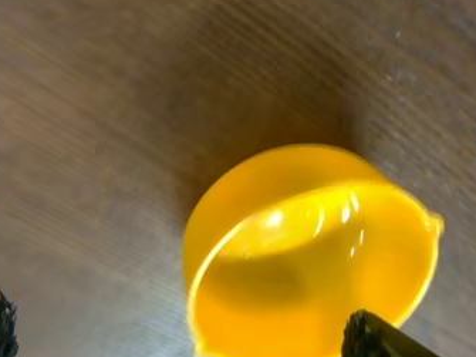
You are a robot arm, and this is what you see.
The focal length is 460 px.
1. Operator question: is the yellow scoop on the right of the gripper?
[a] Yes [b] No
a
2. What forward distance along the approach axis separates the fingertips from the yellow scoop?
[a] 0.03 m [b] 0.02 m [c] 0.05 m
c
